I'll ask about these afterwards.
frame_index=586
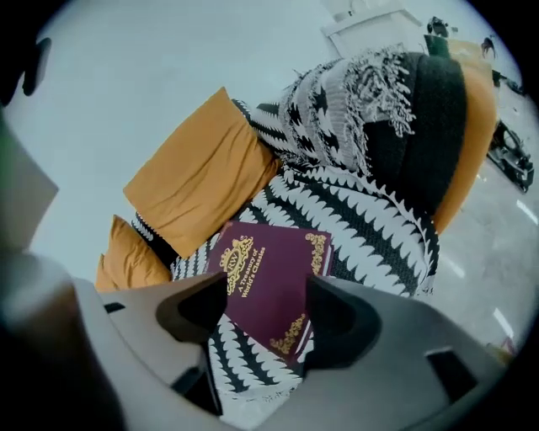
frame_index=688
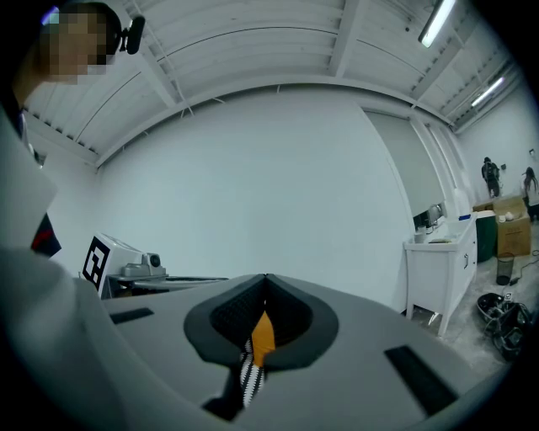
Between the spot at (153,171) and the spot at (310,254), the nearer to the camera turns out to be the spot at (310,254).
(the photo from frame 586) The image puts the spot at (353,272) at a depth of 14 centimeters.
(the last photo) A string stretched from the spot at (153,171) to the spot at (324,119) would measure 189 centimeters.
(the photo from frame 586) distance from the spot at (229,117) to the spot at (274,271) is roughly 43 centimeters
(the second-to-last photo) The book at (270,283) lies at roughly 15 centimeters from the camera.
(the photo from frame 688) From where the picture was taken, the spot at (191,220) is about 96 centimeters away.
